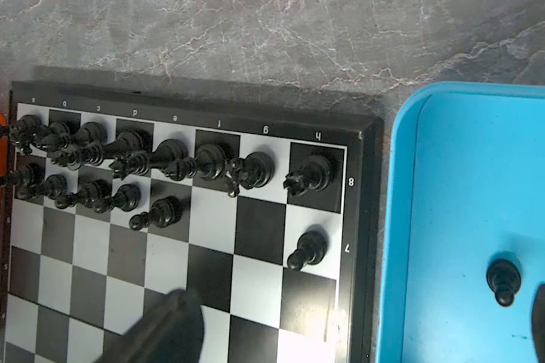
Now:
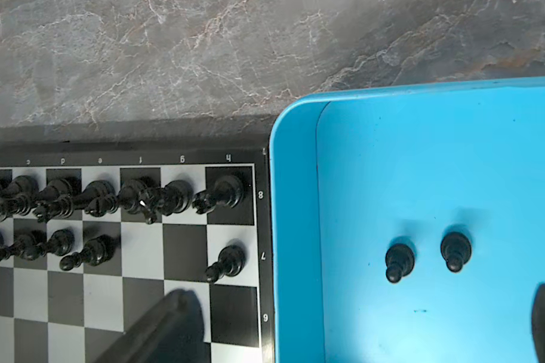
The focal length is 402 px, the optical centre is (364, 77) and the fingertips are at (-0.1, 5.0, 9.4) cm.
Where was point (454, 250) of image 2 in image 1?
out of view
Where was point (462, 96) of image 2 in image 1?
out of view
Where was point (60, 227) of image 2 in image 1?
[127, 182]
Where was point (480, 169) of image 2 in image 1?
out of view
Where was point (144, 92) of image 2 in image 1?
[225, 50]
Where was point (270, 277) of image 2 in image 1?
[357, 274]
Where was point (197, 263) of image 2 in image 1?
[272, 244]
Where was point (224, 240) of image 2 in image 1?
[305, 225]
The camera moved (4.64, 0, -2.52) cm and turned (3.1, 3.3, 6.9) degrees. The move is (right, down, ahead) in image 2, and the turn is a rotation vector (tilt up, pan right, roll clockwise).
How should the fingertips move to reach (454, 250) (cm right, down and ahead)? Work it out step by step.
In image 1: out of view, so can't triangulate
Estimated depth ≈ 19.6 cm
Right of the camera ≈ 4.4 cm
Down from the camera ≈ 7.9 cm
From the fingertips = (right, down, depth) - fingertips = (4.4, 7.9, 19.6) - (-0.1, 5.0, 9.4) = (4.5, 2.9, 10.2) cm
Between the fingers? no
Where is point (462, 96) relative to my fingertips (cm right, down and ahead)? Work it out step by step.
In image 1: out of view, so can't triangulate
Estimated depth ≈ 20.9 cm
Right of the camera = (x - centre x) × depth / focal length = (462 - 364) × 20.9 / 402 = 5.1 cm
Down from the camera = (y - centre y) × depth / focal length = (96 - 77) × 20.9 / 402 = 1.0 cm
From the fingertips = (right, down, depth) - fingertips = (5.1, 1.0, 20.9) - (-0.1, 5.0, 9.4) = (5.2, -4.0, 11.5) cm
Between the fingers? no
